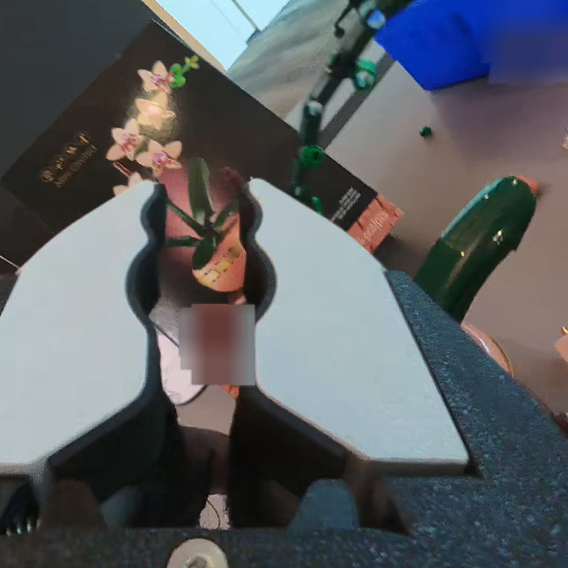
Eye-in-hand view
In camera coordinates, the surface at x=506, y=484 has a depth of 70mm.
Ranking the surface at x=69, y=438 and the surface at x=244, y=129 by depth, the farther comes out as the surface at x=244, y=129.
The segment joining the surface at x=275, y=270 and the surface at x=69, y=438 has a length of 47mm.
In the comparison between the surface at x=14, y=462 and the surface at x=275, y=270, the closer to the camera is the surface at x=14, y=462.
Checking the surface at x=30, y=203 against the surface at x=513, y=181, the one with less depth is the surface at x=513, y=181.
